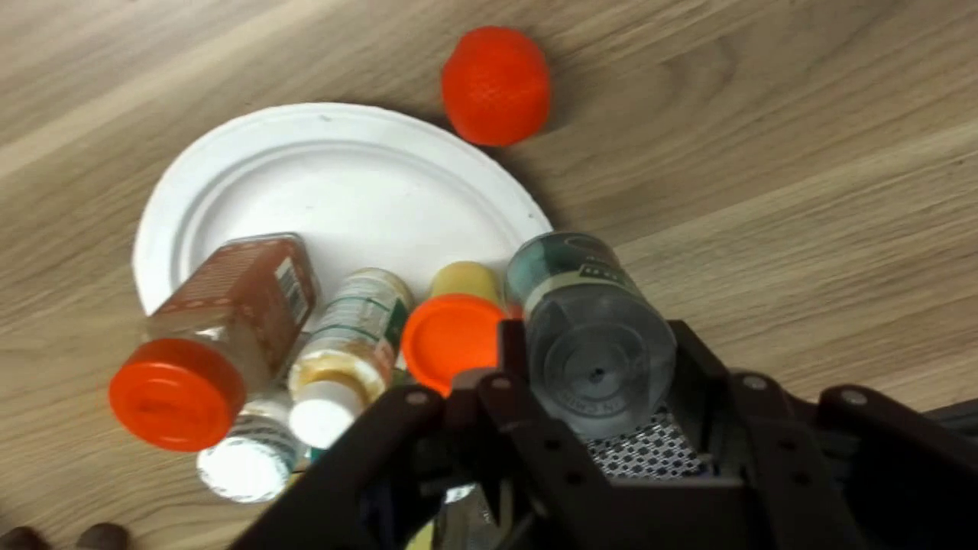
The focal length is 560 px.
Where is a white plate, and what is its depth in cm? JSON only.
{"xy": [375, 203], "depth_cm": 27.5}
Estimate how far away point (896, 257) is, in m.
0.28
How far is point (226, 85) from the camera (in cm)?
25.1
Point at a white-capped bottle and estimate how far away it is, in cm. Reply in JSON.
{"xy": [348, 346], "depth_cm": 23.4}
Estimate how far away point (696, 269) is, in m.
0.29
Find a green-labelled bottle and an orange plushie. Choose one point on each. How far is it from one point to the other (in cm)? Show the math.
Green-labelled bottle: at (592, 337), depth ≈ 14.6 cm
Orange plushie: at (497, 86), depth ≈ 20.5 cm
Offset across the image ≈ 8.9 cm
Depth offset = 20.5 − 14.6 = 5.9 cm
Distance = √(offset across the image² + depth offset²) = √(8.9² + 5.9²) = 10.7 cm
